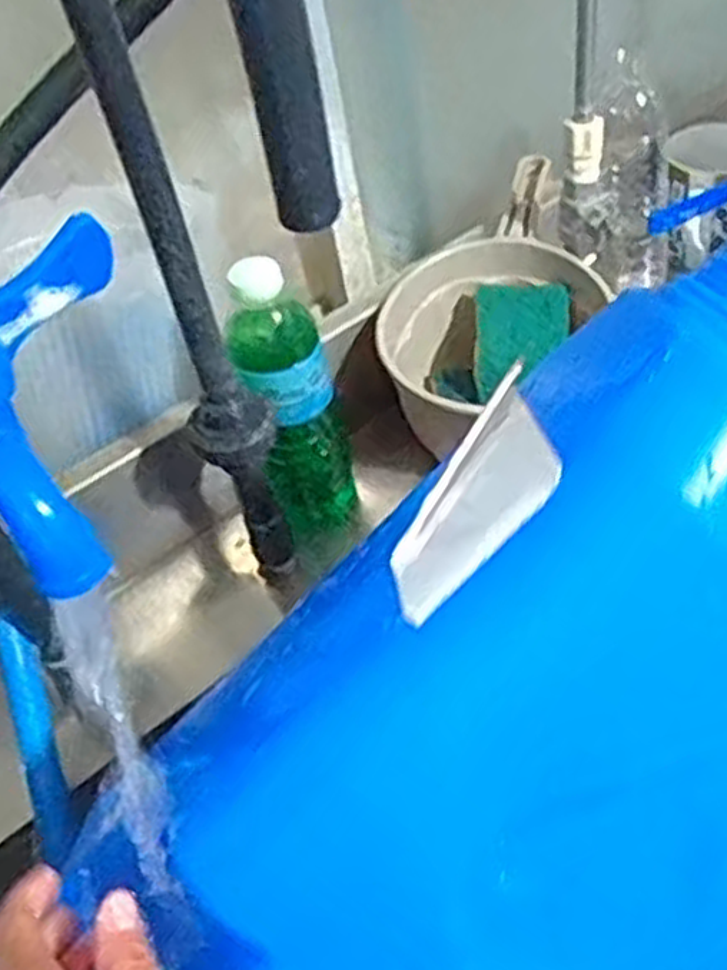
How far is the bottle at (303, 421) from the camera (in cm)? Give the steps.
Edges: (244, 258), (332, 535)
Physical size: about 19.1 cm
Size in the image = sqrt((332 - 244)^2 + (535 - 258)^2) = 291 px
Focal length: about 990 px
Depth = focal length * physical size / size in the image = 990 * 19.1 / 291 = 65.0 cm
